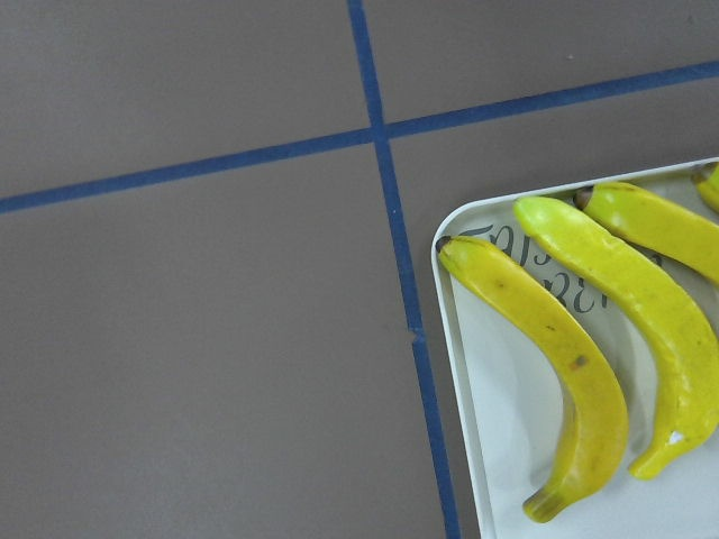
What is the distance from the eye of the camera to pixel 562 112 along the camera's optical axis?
0.335 metres

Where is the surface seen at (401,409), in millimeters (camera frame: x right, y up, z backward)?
(28, -93, -353)

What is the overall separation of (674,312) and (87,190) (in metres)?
0.383

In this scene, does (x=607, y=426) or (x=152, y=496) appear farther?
(x=152, y=496)

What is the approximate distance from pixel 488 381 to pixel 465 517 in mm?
97

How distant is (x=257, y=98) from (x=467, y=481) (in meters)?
0.292

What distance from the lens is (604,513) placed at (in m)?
0.353

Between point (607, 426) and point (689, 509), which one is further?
point (689, 509)

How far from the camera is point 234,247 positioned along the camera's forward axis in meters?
0.350

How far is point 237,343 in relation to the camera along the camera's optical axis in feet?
1.164

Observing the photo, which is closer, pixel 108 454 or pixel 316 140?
pixel 316 140

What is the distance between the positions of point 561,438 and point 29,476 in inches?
14.54

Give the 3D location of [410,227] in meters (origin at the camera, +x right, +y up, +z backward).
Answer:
(0.033, 0.030, -0.345)

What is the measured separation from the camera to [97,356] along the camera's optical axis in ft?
1.179

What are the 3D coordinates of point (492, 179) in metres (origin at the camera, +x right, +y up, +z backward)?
(0.086, 0.061, -0.340)

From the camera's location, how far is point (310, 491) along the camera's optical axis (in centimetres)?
36.0

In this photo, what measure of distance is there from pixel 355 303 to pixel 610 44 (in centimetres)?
23.2

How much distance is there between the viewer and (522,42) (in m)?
0.331

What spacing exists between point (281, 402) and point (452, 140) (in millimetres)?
208

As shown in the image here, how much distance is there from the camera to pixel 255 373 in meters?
0.355

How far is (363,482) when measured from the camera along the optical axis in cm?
35.8
